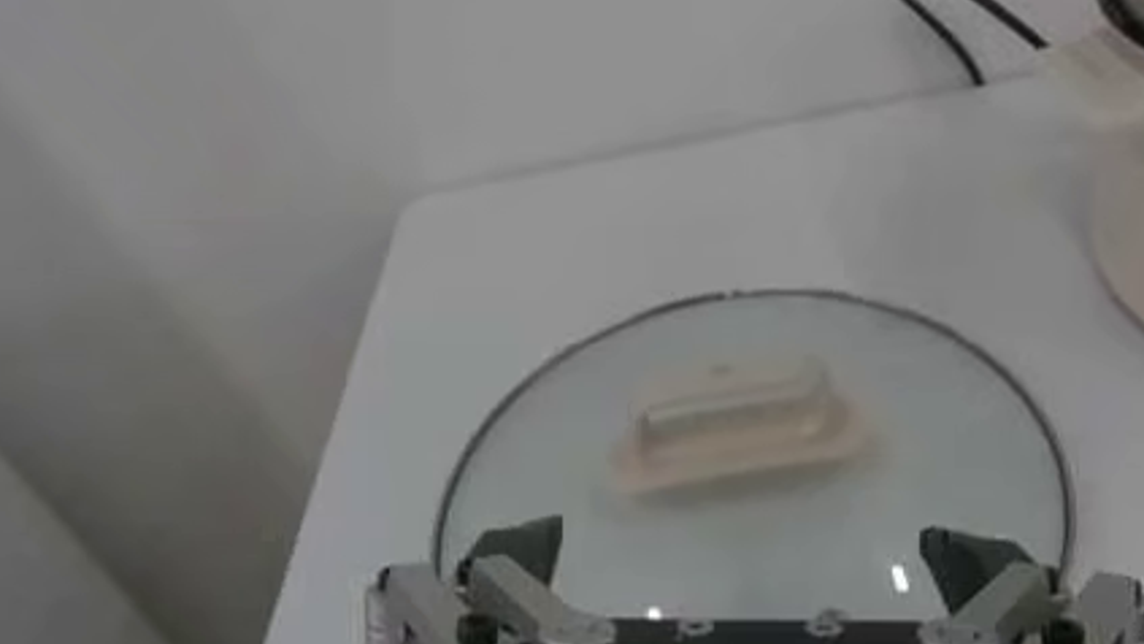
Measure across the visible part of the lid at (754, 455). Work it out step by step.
Physical size ≈ 28.4 cm
Edges: (463, 455), (1061, 455)
Size in the image = 1061 − 463 = 598 px
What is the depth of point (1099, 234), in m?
0.479
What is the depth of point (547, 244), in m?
0.598
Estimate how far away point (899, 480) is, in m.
0.393
